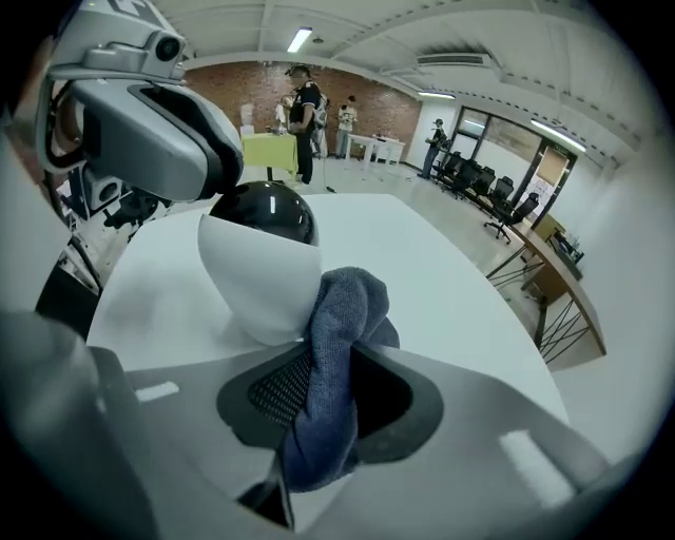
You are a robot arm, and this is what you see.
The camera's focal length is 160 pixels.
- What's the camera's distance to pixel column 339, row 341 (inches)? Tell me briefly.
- The depth is 3.4 inches.
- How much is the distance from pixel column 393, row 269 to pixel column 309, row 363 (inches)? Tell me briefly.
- Approximately 6.6 inches.
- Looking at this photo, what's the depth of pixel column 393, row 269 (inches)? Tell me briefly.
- That's 8.3 inches.
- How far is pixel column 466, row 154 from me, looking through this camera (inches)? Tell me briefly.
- I'd say 124.7 inches.
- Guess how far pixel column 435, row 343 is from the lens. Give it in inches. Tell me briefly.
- About 5.6 inches.
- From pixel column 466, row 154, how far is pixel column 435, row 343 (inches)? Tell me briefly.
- approx 224.0 inches
